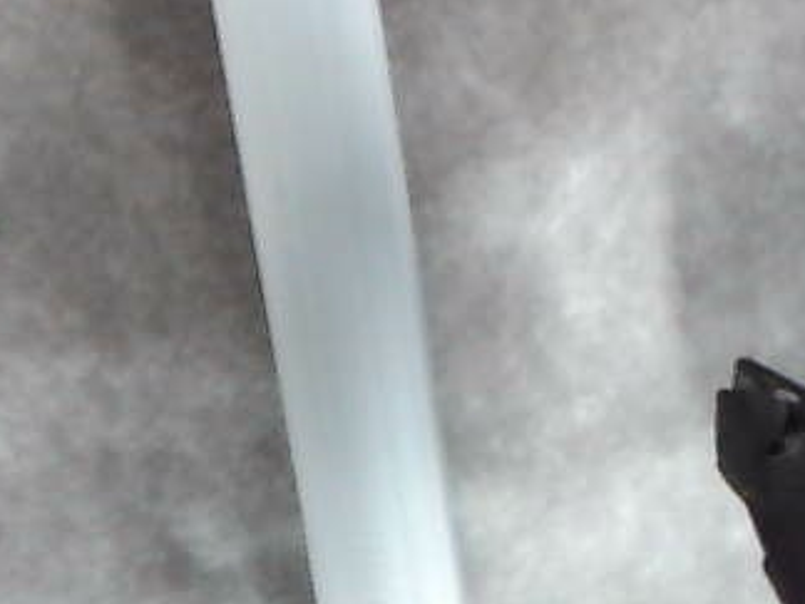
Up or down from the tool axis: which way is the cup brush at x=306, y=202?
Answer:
Up.
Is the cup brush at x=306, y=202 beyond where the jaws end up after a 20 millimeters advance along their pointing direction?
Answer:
Nope.
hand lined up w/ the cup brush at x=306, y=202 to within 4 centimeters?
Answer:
Yep.
